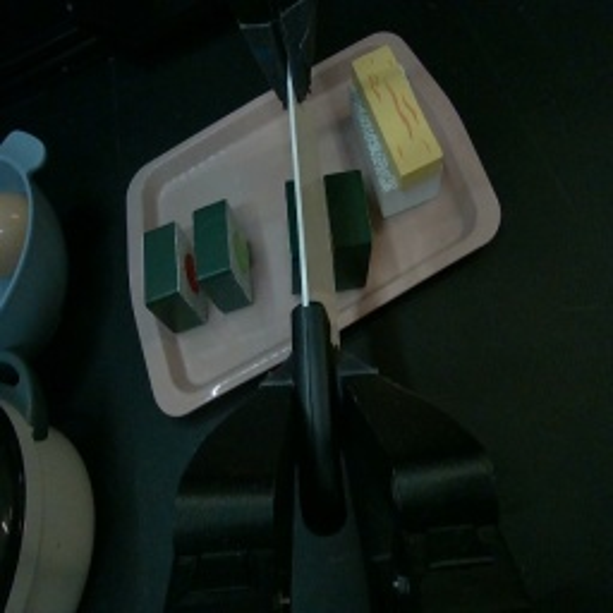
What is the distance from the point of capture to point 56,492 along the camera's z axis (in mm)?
215

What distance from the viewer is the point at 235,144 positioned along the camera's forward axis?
12.76 inches

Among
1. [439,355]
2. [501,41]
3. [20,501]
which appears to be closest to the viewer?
[20,501]

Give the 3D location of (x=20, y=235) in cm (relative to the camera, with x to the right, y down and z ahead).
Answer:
(-23.2, -4.4, 30.0)

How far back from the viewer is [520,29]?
1.011 ft

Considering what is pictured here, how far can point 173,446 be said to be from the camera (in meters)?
0.26

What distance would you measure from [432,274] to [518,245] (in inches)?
2.53

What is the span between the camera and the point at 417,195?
26.8 cm

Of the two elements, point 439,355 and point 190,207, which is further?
point 190,207

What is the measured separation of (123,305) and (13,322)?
7.0 centimetres

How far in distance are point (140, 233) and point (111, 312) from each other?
53 millimetres

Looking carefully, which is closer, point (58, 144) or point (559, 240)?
point (559, 240)

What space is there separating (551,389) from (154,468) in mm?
257

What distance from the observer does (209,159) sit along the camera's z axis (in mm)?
325

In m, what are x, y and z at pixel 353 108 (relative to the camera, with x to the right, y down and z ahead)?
(0.035, -0.117, 0.292)

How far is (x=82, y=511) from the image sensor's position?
0.23 metres

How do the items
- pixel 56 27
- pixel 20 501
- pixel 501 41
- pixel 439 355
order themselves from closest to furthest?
1. pixel 20 501
2. pixel 439 355
3. pixel 501 41
4. pixel 56 27

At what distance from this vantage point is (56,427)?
0.906 ft

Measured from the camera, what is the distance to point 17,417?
0.22 meters

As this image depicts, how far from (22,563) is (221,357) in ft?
0.44

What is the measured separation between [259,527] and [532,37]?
362mm

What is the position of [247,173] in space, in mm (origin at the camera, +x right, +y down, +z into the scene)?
(-50, -85, 313)

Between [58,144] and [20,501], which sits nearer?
[20,501]
